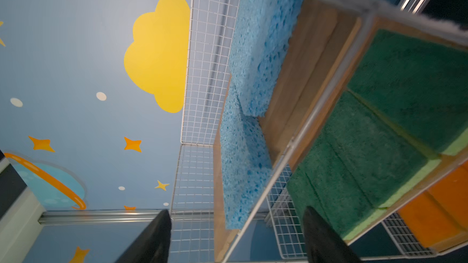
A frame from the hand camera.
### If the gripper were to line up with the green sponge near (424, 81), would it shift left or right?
Confirmed: right.

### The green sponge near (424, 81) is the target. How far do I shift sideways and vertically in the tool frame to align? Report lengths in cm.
Move the gripper 17.0 cm right and 4.3 cm up.

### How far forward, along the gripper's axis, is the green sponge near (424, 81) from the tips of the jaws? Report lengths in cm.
About 9.6 cm.

